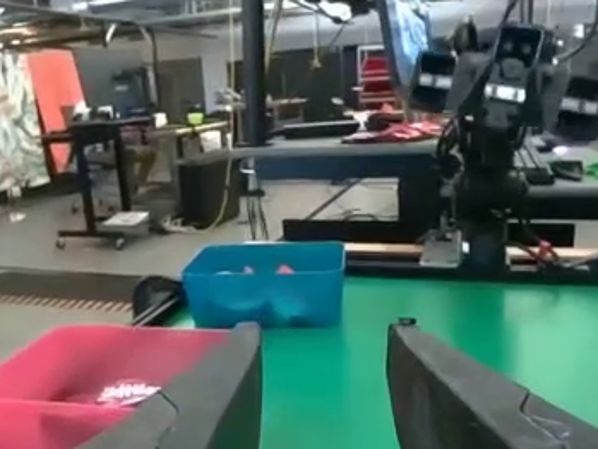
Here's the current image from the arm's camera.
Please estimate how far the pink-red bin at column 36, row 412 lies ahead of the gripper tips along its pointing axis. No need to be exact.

Looking down the gripper's axis, the fingertips are behind the pink-red bin at column 36, row 412 by 21 cm.

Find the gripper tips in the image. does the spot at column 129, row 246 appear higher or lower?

The spot at column 129, row 246 is higher in the image.

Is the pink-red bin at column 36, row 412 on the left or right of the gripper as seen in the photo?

With respect to the fingers, the pink-red bin at column 36, row 412 is located on the left.

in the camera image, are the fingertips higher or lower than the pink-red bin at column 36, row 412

In the camera image, the fingertips appear higher than the pink-red bin at column 36, row 412.

